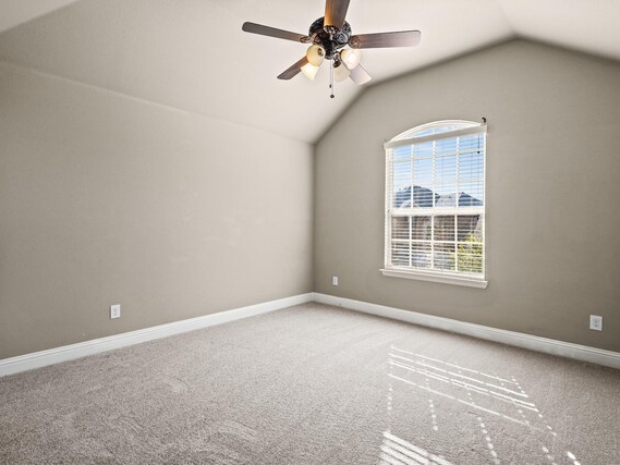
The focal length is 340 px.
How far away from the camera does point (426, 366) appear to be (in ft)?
9.23

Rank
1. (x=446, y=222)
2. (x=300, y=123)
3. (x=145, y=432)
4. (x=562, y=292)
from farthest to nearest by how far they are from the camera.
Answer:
1. (x=300, y=123)
2. (x=446, y=222)
3. (x=562, y=292)
4. (x=145, y=432)

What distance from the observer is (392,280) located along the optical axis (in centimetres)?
422

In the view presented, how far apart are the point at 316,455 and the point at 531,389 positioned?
1.68 m

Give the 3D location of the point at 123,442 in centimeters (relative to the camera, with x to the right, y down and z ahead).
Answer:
(-97, 109, 178)

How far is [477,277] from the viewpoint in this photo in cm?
357

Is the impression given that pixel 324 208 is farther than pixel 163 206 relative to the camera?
Yes

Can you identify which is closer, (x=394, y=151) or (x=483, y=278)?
(x=483, y=278)

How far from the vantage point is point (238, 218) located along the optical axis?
4.14 meters

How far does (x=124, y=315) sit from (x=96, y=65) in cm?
217

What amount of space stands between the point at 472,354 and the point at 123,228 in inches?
132

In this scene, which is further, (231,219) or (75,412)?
(231,219)

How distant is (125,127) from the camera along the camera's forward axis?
3.17 metres

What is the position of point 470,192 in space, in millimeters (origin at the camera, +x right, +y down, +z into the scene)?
(1682, -423, 3625)

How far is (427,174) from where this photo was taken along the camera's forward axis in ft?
12.9

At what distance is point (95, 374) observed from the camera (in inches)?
102

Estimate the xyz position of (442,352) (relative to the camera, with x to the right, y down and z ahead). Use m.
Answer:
(1.20, 1.09, 3.12)

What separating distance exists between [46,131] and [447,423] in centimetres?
354

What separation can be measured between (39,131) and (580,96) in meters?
4.44

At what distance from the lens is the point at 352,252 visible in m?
4.63

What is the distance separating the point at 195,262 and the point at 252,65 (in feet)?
6.93

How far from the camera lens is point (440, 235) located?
12.6 ft

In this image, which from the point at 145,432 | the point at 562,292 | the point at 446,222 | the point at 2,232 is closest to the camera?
the point at 145,432
